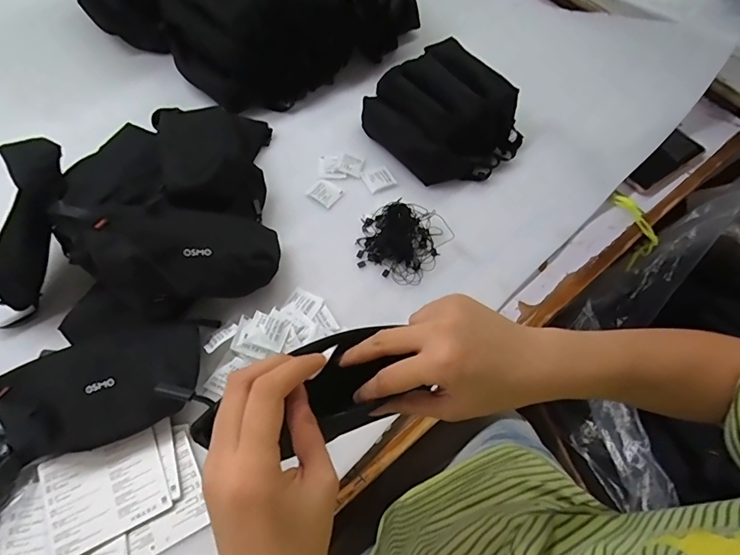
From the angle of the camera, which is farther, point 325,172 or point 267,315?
point 325,172

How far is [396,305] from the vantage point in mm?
515

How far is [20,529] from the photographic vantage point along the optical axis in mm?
374

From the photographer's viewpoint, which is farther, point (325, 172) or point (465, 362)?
point (325, 172)

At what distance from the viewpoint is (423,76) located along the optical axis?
0.610 m

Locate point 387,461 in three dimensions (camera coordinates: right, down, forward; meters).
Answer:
(0.018, 0.189, 0.437)

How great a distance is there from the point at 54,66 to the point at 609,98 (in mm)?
1041

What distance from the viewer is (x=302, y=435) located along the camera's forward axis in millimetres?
241

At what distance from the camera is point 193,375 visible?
1.394ft

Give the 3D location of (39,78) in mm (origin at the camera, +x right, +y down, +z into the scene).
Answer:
(-552, -333, 708)

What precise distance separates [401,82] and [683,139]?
48.4cm

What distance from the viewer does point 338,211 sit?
57.9 cm

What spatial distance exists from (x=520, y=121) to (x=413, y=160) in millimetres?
188

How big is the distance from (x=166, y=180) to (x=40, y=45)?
1.649 ft

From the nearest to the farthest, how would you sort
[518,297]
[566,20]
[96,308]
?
[96,308]
[518,297]
[566,20]

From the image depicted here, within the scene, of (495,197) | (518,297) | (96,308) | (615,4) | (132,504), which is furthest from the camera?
(615,4)

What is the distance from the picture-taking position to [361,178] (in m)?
0.611

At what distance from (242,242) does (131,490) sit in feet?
0.852

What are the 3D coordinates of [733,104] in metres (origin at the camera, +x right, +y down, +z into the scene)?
(0.615, -0.293, 0.718)

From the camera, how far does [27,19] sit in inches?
28.40

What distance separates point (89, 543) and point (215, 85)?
1.888ft

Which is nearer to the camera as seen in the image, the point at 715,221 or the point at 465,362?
the point at 465,362

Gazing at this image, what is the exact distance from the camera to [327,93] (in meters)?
0.695
